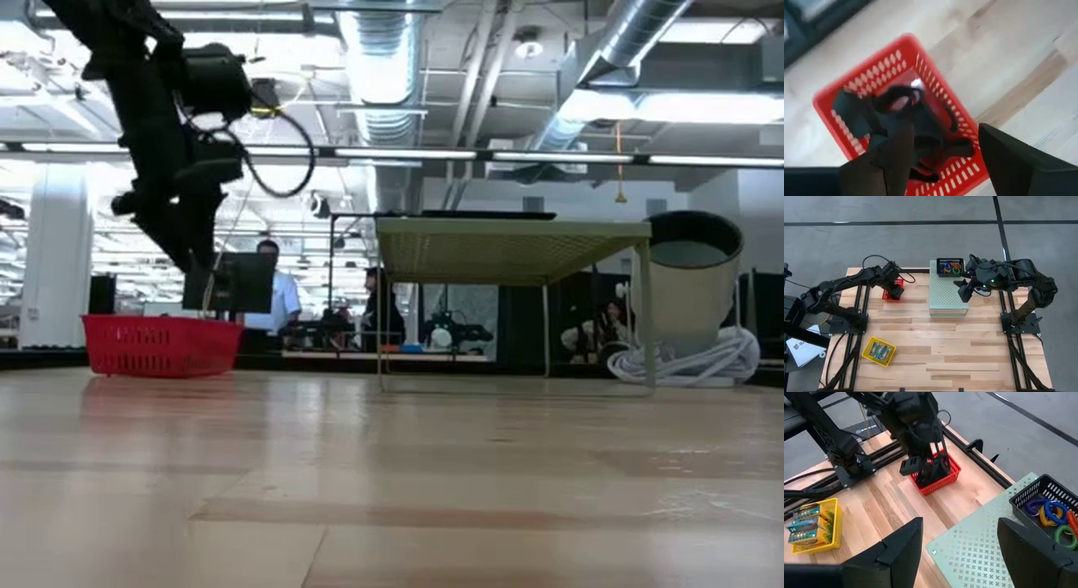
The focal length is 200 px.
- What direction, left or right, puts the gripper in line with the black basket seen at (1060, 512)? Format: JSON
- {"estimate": "right"}
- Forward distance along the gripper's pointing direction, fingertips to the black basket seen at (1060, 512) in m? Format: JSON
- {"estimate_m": 0.271}
